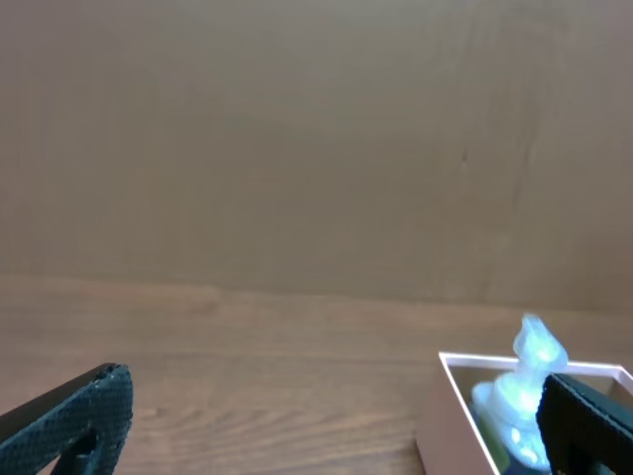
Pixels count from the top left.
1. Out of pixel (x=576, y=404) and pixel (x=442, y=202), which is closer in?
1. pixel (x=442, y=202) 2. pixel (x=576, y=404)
2. pixel (x=576, y=404)
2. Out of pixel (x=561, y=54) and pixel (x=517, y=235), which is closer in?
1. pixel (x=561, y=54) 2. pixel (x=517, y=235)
1. pixel (x=561, y=54)
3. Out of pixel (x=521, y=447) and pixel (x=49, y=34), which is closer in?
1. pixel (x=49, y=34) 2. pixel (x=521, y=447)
2. pixel (x=521, y=447)
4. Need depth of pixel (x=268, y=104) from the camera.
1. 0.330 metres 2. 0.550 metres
2. 0.550 metres
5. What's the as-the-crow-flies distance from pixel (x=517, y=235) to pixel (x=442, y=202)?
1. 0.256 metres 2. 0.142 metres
2. 0.142 metres
